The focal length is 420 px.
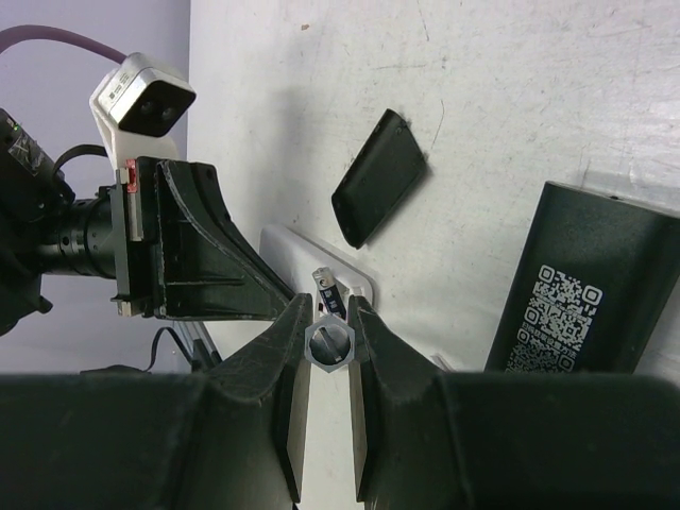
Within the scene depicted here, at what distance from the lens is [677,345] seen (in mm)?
105

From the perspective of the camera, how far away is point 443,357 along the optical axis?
0.178m

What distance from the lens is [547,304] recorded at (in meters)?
0.119

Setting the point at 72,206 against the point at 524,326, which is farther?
the point at 72,206

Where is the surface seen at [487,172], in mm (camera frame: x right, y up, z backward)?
(55, 30, -155)

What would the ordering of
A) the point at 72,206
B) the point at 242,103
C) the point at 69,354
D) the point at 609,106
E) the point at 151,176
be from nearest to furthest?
1. the point at 609,106
2. the point at 151,176
3. the point at 72,206
4. the point at 242,103
5. the point at 69,354

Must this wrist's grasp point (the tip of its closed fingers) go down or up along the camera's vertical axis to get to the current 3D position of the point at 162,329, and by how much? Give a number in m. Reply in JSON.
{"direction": "down", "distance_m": 0.117}

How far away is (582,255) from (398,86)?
0.405 feet

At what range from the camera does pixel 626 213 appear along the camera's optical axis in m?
0.101

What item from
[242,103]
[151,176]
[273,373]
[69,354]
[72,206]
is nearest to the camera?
[273,373]

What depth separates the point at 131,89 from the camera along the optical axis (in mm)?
243

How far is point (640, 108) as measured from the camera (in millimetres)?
111

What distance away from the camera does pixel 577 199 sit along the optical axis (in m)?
0.112

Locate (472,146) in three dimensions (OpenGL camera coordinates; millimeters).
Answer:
(52, 41, -161)

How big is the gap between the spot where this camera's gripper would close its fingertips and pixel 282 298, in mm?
107

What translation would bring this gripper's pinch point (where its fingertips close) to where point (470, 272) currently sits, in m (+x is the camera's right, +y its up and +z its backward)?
(0.055, 0.011, -0.014)

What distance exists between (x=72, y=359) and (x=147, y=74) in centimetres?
63.8

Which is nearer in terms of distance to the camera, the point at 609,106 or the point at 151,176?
the point at 609,106

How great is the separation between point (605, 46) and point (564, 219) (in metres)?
0.051

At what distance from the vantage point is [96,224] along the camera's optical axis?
268mm

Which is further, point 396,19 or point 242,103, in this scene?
point 242,103

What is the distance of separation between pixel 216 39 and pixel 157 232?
32.3 cm

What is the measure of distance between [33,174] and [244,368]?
25.2 centimetres

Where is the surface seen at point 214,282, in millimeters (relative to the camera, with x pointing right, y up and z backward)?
(-77, -18, -259)

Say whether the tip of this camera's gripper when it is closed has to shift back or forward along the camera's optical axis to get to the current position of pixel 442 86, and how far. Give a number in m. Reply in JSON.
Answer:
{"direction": "forward", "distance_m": 0.024}

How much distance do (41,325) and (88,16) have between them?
1.546 feet

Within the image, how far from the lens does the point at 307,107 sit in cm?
28.1
